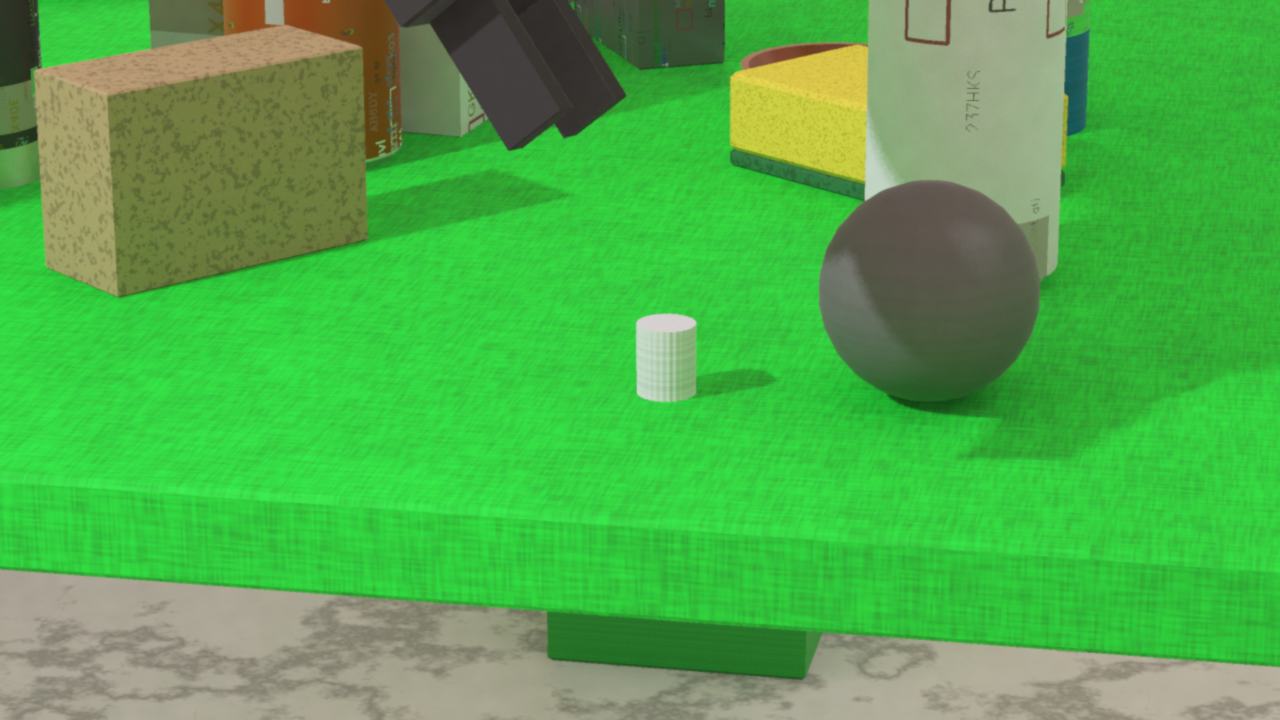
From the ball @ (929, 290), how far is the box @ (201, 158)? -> It's about 279 mm.
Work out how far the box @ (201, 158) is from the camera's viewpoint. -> Roughly 1135 mm.
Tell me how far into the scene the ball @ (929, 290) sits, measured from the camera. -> About 986 mm.
